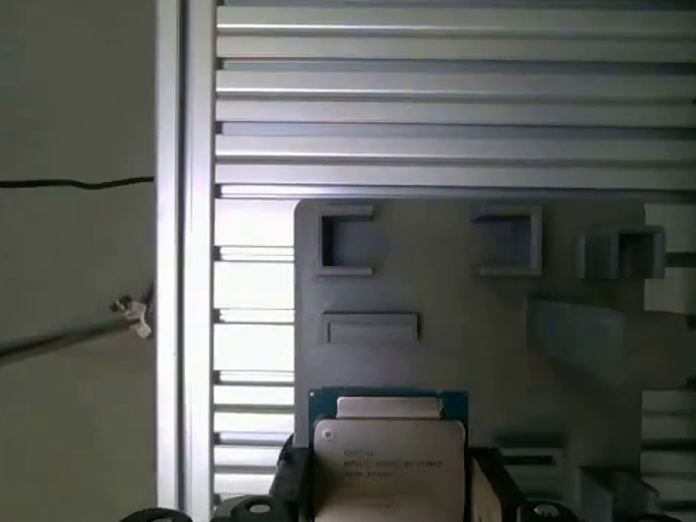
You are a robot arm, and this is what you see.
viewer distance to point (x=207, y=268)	35.7 cm.
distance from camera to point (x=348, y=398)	15.9 cm.
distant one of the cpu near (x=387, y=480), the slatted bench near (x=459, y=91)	The slatted bench.
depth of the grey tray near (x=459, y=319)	34.8 cm.
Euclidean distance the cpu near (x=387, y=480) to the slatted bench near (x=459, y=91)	27.0 cm.
